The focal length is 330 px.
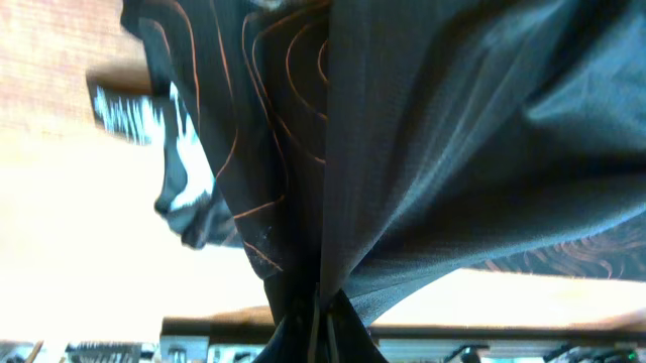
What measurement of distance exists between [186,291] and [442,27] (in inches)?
12.38

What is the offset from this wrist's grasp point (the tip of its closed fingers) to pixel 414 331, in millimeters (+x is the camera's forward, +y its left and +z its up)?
(336, -120, -163)

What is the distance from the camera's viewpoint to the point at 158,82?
178 mm

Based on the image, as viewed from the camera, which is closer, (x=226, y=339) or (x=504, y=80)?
(x=504, y=80)

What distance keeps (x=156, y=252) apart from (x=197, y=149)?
12.5cm

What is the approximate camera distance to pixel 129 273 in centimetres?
29.4

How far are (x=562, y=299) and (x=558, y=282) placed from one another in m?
0.05

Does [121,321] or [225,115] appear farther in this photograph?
[121,321]

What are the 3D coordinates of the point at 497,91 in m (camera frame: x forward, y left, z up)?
(0.202, -0.107, 0.057)

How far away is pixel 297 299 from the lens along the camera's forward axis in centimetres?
7.9

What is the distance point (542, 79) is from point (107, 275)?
14.76 inches

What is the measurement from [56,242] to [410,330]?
0.40m

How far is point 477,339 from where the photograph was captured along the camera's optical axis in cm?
44.5

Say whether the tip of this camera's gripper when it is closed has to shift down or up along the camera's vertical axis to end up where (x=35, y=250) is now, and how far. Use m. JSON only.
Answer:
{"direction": "down", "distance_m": 0.021}

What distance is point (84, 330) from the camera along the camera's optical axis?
354 millimetres

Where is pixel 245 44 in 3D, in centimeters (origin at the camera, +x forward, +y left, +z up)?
(16.6, 4.0, 7.0)

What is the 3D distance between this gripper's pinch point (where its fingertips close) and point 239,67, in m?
0.13

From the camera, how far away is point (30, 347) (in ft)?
1.21

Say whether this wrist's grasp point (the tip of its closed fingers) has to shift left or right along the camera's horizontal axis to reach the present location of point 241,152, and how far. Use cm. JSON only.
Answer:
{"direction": "left", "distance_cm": 4.6}

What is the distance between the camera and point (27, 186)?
21.9 cm

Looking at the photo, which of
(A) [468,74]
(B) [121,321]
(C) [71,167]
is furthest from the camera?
(B) [121,321]

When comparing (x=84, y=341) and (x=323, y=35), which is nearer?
(x=323, y=35)

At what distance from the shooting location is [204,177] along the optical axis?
0.729ft

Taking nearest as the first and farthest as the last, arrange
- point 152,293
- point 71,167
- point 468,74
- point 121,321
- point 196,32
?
1. point 196,32
2. point 468,74
3. point 71,167
4. point 152,293
5. point 121,321

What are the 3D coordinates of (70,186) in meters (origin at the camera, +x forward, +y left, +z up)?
(0.222, 0.174, -0.002)

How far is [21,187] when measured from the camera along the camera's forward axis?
0.22m
